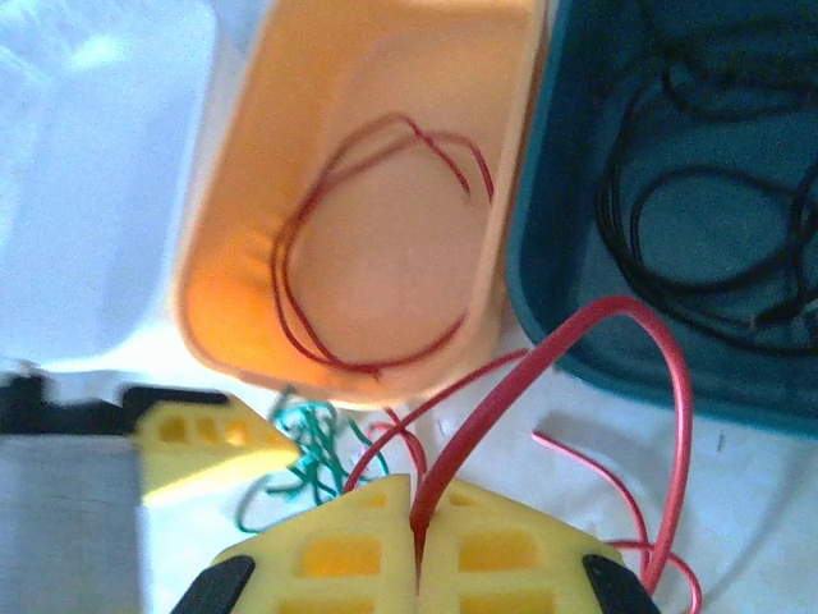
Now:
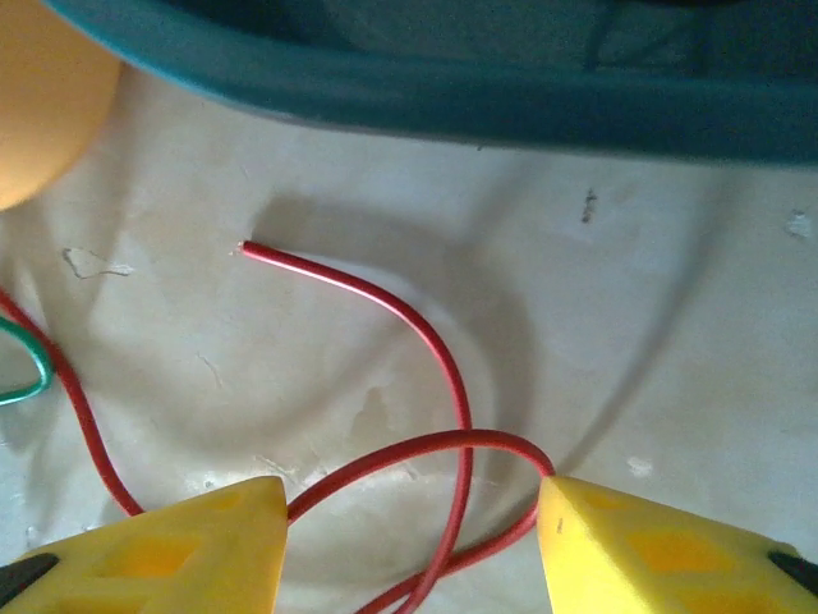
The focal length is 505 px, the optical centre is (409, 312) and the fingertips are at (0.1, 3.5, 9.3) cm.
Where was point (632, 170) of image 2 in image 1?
[745, 429]
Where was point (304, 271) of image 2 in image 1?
[561, 450]
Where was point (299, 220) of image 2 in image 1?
[562, 425]
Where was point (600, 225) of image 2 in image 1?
[728, 454]
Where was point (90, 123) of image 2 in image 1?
[480, 362]
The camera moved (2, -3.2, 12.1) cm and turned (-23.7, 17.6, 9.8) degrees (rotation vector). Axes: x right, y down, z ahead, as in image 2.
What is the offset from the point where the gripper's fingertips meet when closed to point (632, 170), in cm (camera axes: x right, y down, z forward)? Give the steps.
Same point in image 1: (745, 429)
Lens distortion: too large to triangulate
Depth by eye ≈ 9.9 cm
Right of the camera = (x - centre x) * depth / focal length = (632 - 409) * 9.9 / 505 = 4.4 cm
Down from the camera = (y - centre y) * depth / focal length = (170 - 312) * 9.9 / 505 = -2.8 cm
From the fingertips = (right, down, depth) - fingertips = (4.4, -2.8, 9.9) - (0.1, 3.5, 9.3) = (4.3, -6.3, 0.6) cm
Between the fingers? no
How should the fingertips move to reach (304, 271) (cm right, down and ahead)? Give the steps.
Same point in image 1: (561, 450)
Lens distortion: small
Without the rotation = (561, 450) rotated by (23.7, -17.6, -9.8) degrees = (401, 222)
Shift in x = 401 - 304 = 97 px
Pixels from centre = 401 - 409 = -8 px
Depth = (focal length * move right - pixels from centre * move ahead) / shift = (505 * 2 - (-8) * 12.1) / 97 = (1010 - (-96.8)) / 97 = 1106.8 / 97 = 11.4 cm
Right of the camera = (x - centre x) * depth / focal length = (304 - 409) * 11.4 / 505 = -2.4 cm
Down from the camera = (y - centre y) * depth / focal length = (271 - 312) * 11.4 / 505 = -0.9 cm
From the fingertips = (right, down, depth) - fingertips = (-2.4, -0.9, 11.4) - (0.1, 3.5, 9.3) = (-2.5, -4.4, 2.1) cm
Between the fingers? no
